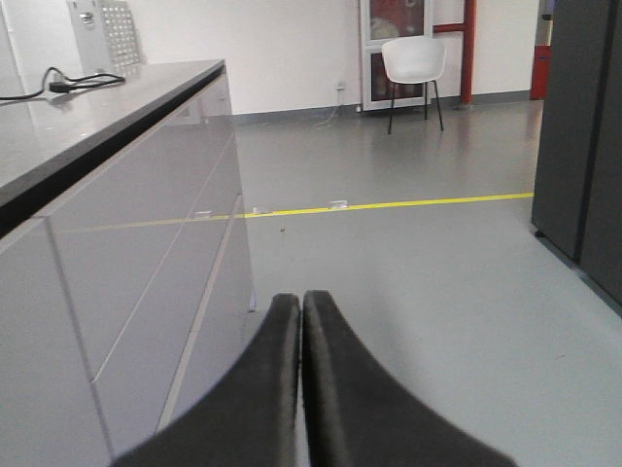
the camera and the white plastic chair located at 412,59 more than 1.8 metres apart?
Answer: Yes.
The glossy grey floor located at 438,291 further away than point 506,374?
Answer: Yes.
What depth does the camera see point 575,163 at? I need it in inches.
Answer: It's roughly 70.9 inches from the lens.
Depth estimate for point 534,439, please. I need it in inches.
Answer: I'd estimate 46.7 inches.
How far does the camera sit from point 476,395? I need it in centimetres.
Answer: Close to 133.3 centimetres.
